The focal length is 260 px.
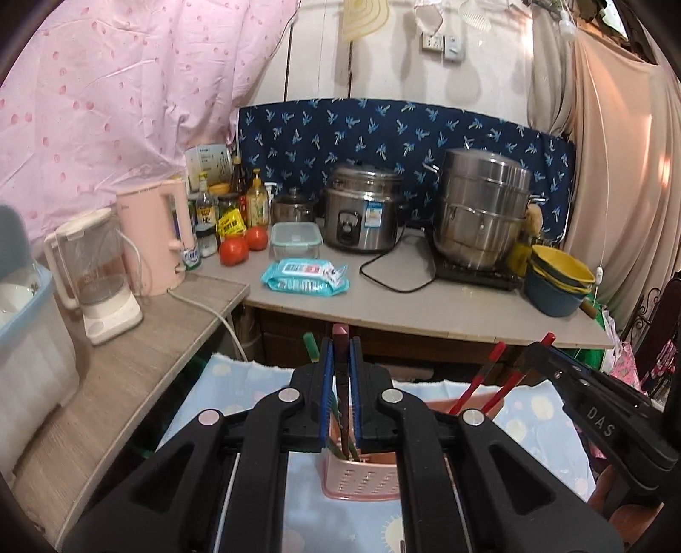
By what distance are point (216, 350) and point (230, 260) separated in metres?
0.288

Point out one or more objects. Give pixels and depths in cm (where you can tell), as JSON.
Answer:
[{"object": "pink perforated utensil holder", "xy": [362, 476], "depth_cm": 18.4}, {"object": "dark red chopstick", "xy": [340, 374]}, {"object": "wooden side shelf", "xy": [127, 362], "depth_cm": 31.5}]

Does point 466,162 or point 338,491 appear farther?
point 466,162

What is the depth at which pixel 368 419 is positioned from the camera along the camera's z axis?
70 mm

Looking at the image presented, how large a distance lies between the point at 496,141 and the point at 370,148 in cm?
50.9

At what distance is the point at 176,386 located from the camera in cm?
35.5

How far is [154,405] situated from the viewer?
11.77 inches

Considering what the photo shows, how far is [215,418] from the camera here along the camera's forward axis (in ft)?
0.204

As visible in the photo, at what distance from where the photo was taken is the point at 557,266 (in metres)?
0.633

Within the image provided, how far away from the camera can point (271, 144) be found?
3.254 feet

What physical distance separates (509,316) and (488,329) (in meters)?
0.111

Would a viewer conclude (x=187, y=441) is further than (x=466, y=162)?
No

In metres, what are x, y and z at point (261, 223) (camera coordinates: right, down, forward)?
(-0.292, -0.192, 0.924)

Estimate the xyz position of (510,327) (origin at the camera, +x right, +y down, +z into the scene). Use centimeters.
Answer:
(40.8, 12.4, 52.8)

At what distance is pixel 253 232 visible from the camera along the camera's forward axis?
0.778m

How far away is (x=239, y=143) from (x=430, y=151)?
812 millimetres

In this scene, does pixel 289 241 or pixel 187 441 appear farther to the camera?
pixel 289 241

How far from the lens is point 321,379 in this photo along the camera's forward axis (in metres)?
0.089
